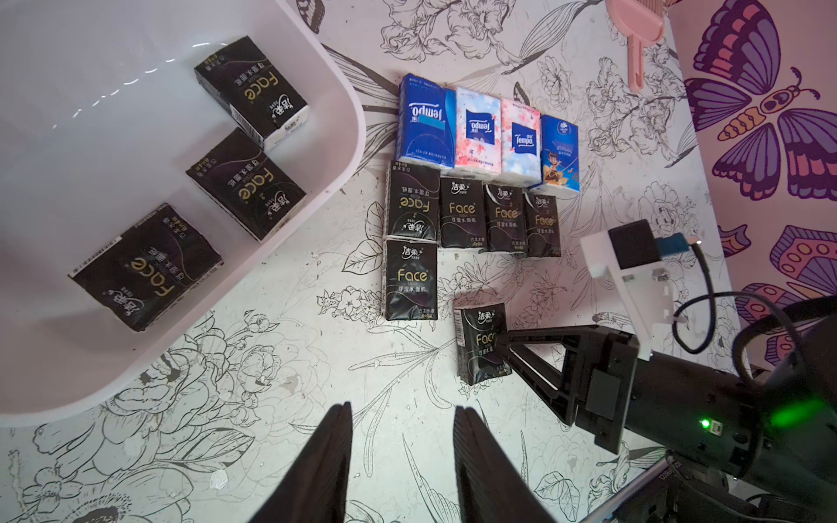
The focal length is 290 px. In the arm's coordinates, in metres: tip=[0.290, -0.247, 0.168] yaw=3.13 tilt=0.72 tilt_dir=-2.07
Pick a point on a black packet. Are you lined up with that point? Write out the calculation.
Black packet: pixel (141, 273)
Where the gripper would land, going straight down: (332, 352)
Gap right in the picture ≈ -0.119 m
Gap up in the picture ≈ 0.055 m
Picture right, in the arm's axes = (cos(yaw), sin(yaw)) = (cos(3.13), sin(3.13)) = (-1.000, 0.012)
Picture up, in the arm's axes = (-sin(yaw), cos(yaw)) = (-0.012, -1.000)
Move = gap right × picture right + gap up × picture up = -0.119 × (-1.000, 0.012) + 0.055 × (-0.012, -1.000) = (0.118, -0.056) m
Goal = tip + move = (0.290, -0.247) + (0.118, -0.056) = (0.408, -0.303) m
Distance to move = √(0.118² + (-0.056)²) = 0.131 m
Lined up (within 0.02 m)? 0.131 ≥ 0.02, so no
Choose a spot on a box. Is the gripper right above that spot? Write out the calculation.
Box: pixel (239, 77)
Where the gripper would land, going straight down: (332, 352)
Gap right in the picture ≈ -0.074 m
Gap up in the picture ≈ 0.186 m
Picture right, in the arm's axes = (cos(yaw), sin(yaw)) = (cos(3.13), sin(3.13)) = (-1.000, 0.012)
Picture up, in the arm's axes = (-sin(yaw), cos(yaw)) = (-0.012, -1.000)
Move = gap right × picture right + gap up × picture up = -0.074 × (-1.000, 0.012) + 0.186 × (-0.012, -1.000) = (0.072, -0.187) m
Goal = tip + move = (0.290, -0.247) + (0.072, -0.187) = (0.362, -0.434) m
Distance to move = √(0.072² + (-0.187)²) = 0.200 m
Lined up (within 0.02 m)? 0.200 ≥ 0.02, so no
